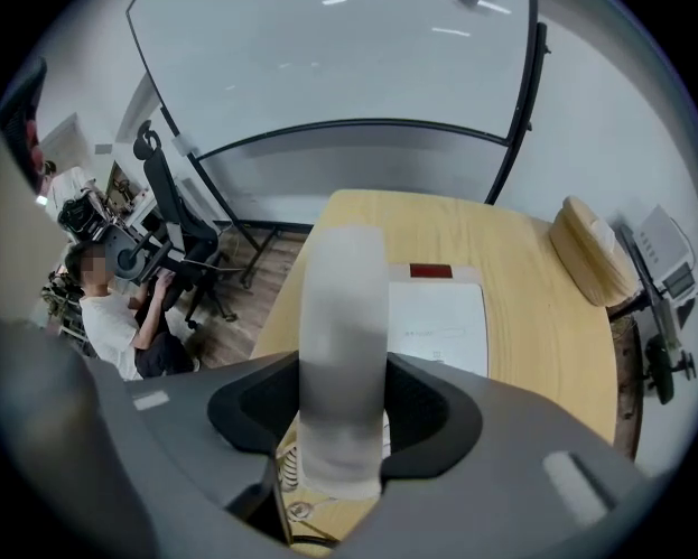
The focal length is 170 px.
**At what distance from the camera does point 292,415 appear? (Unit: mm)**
Roughly 79 mm.

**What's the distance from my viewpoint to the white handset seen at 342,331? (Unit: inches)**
About 3.2 in from the camera.

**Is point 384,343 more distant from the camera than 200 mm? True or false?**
false

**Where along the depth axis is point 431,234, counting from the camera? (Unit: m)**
Close to 0.257 m.

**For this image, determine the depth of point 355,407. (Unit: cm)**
7.6 cm.

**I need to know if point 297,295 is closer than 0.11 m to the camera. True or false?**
false

